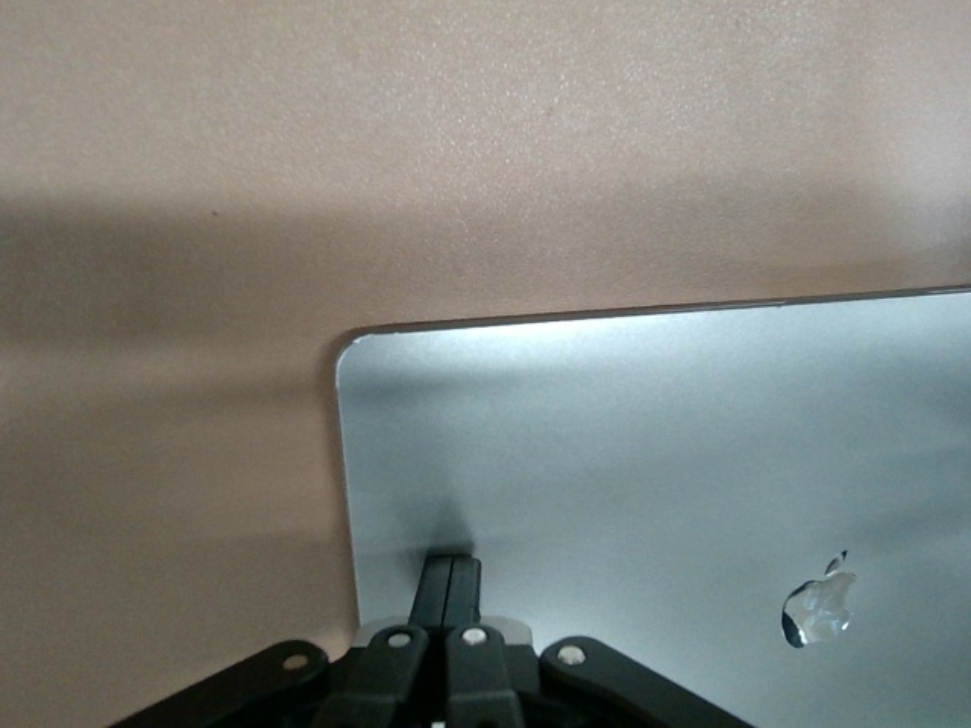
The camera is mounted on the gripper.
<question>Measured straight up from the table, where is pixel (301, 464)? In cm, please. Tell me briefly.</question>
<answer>Relative to the table, the height of pixel (301, 464) is 0.0 cm.</answer>
